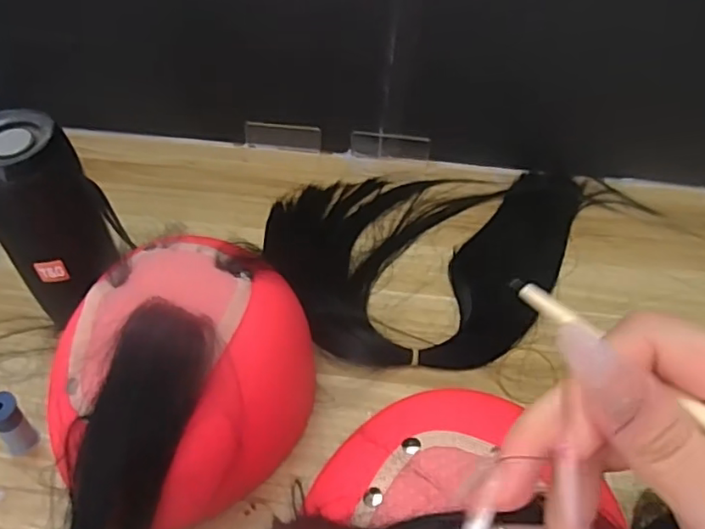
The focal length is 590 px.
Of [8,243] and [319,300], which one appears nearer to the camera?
[8,243]

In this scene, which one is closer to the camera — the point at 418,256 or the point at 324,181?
the point at 418,256

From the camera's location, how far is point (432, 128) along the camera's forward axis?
0.670 metres

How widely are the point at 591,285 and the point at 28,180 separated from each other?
0.456 metres

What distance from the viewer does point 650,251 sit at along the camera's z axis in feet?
1.890

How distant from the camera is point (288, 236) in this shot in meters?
0.550

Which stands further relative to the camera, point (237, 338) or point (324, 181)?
point (324, 181)

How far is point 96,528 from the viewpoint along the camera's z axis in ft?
1.022

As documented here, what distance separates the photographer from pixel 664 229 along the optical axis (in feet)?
1.950

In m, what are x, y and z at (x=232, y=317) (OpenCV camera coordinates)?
(-0.071, 0.031, 0.338)

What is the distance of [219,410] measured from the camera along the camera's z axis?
0.320m

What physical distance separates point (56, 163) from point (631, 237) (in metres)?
0.503

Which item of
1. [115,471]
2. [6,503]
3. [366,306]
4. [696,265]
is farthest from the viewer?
[696,265]

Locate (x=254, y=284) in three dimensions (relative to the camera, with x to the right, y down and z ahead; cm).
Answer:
(-6.2, 1.3, 36.4)

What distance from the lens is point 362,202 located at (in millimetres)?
585

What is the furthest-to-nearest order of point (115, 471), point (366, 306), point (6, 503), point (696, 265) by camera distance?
point (696, 265), point (366, 306), point (6, 503), point (115, 471)

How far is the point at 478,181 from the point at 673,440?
47.4cm

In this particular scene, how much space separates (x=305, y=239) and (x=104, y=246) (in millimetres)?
202

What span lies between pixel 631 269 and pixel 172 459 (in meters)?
0.435

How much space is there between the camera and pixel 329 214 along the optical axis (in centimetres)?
57.4

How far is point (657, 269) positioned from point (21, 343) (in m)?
0.553

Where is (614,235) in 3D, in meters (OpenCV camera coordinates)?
(0.241, -0.027, 0.586)

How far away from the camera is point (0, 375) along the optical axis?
0.426 m
